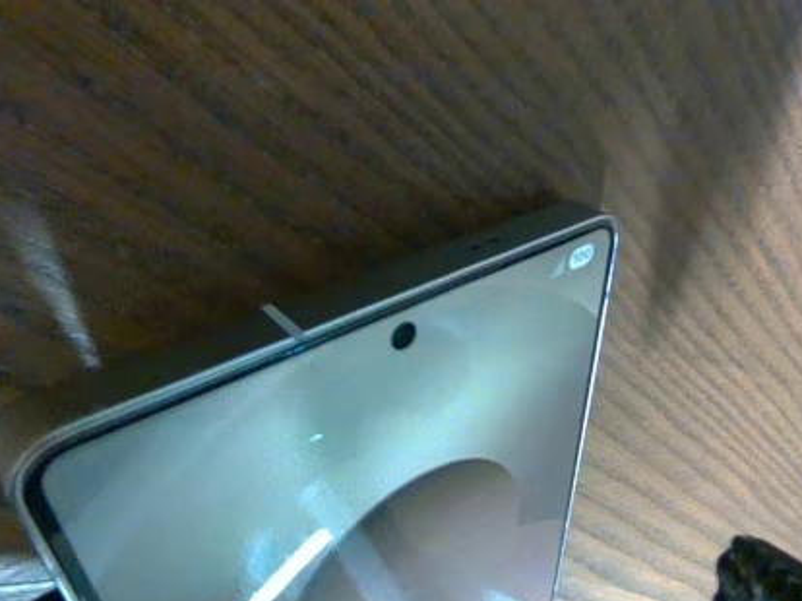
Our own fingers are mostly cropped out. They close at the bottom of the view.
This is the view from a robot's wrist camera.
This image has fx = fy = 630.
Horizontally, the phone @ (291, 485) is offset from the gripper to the left.
